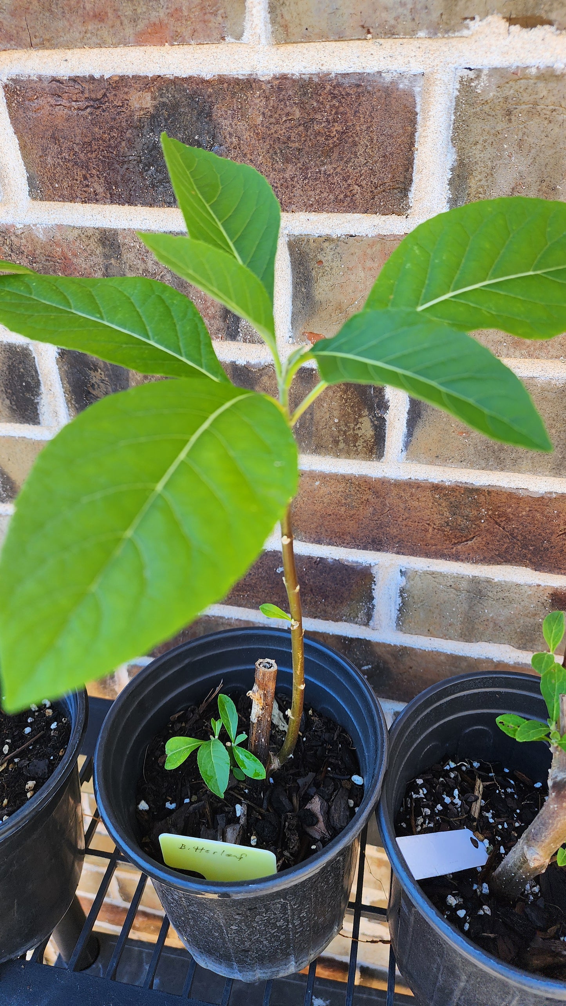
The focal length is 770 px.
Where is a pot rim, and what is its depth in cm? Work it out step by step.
Pixel: (261, 881)
Edges: (103, 821), (387, 751)
Size in pixels = √((387 − 103)² + (821 − 751)²) = 292 px
Real size ≈ 15.5 cm
Depth = focal length × real size / size in pixels = 770 × 15.5 / 292 = 40.9 cm
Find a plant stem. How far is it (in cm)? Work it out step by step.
Pixel: (295, 643)
Edges: (288, 510), (291, 753)
Size in pixels = √((291 − 288)² + (753 − 510)²) = 243 px
Real size ≈ 13.2 cm
Depth = focal length × real size / size in pixels = 770 × 13.2 / 243 = 41.8 cm
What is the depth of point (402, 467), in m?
0.527
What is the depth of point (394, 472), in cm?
52.9
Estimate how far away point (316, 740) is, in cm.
51.6
